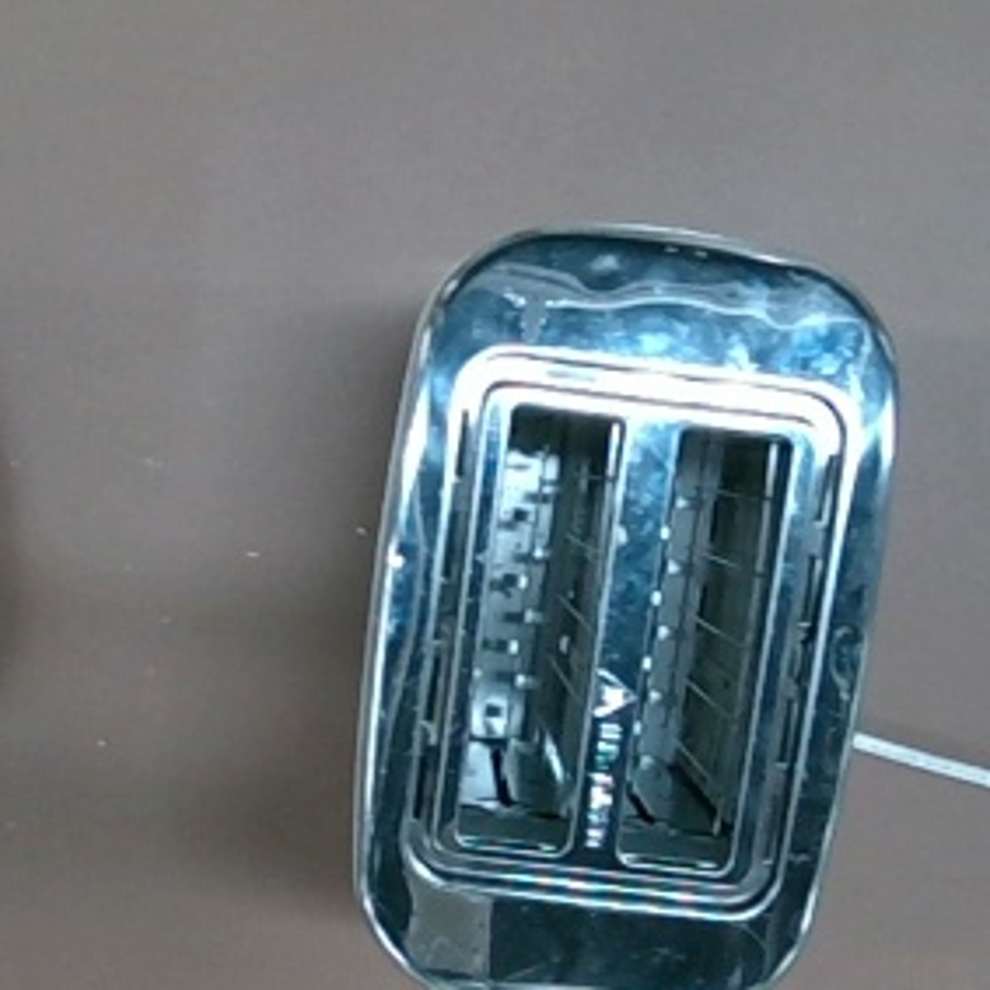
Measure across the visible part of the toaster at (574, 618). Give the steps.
Real size ~ 15.5 cm
Endpoints: (376, 598), (866, 649)
Size in the image = sqrt((866 - 376)**2 + (649 - 598)**2) = 493 px
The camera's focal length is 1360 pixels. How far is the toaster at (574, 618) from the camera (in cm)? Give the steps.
Distance from the camera = focal length * real size / size in the image = 1360 * 15.5 / 493 = 42.8 cm
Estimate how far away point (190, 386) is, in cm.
58.7
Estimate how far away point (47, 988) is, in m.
0.620
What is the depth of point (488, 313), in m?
0.407
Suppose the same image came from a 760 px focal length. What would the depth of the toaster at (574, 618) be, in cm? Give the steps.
Distance from the camera = focal length * real size / size in the image = 760 * 15.5 / 493 = 23.9 cm
